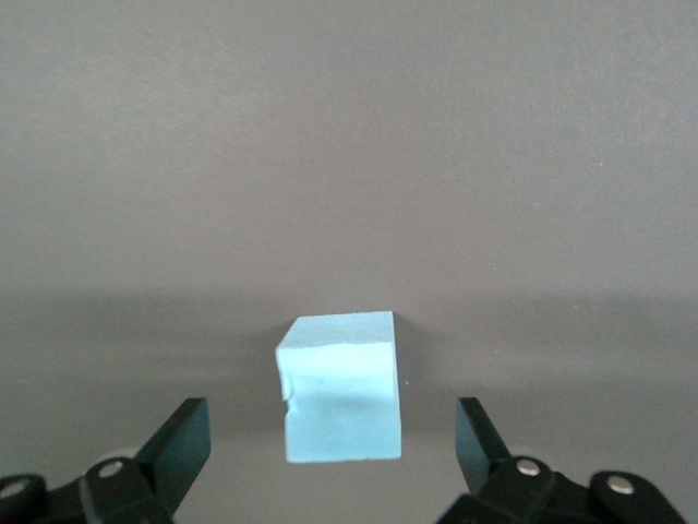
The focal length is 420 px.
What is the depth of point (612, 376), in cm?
25.9
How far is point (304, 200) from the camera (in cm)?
24.8
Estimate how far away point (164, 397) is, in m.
0.271
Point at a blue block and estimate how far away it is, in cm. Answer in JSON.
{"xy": [338, 388], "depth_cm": 19.2}
